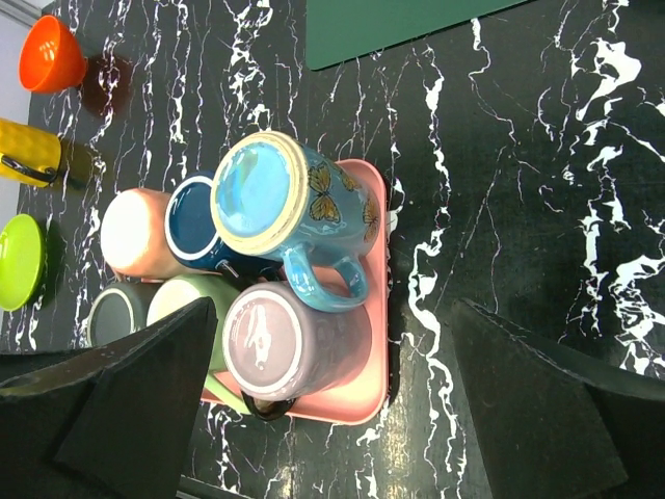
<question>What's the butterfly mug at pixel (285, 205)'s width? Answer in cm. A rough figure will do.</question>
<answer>About 8 centimeters.</answer>
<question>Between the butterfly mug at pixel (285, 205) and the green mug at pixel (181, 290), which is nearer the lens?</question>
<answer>The butterfly mug.</answer>
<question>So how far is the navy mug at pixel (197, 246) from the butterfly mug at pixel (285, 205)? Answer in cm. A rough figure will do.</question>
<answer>About 11 centimeters.</answer>
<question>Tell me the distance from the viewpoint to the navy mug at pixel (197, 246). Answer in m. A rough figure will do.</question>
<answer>About 0.33 meters.</answer>
